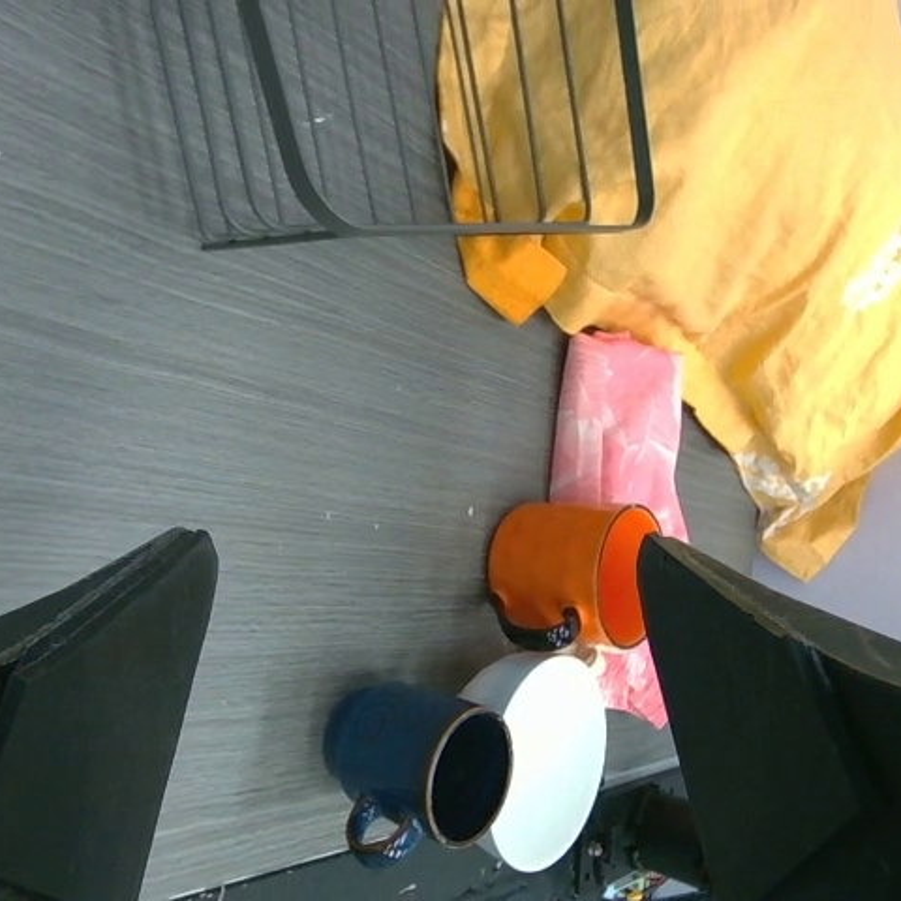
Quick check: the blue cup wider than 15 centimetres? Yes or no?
no
